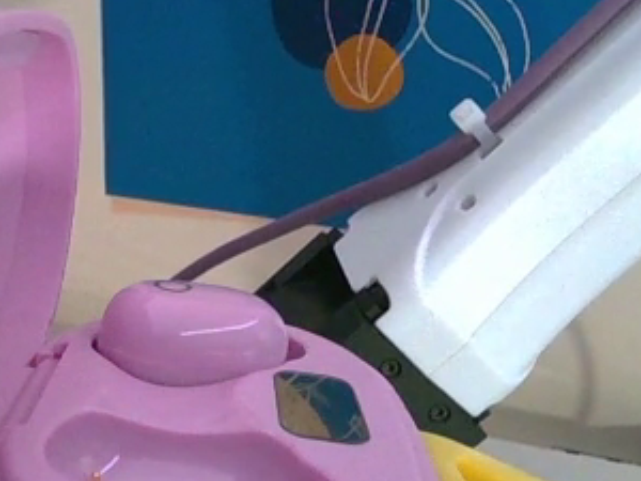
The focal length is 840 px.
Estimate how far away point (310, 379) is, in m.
0.086
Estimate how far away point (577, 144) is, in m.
0.232
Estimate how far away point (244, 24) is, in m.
0.684
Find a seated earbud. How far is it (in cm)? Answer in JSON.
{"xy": [186, 328], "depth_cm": 8.6}
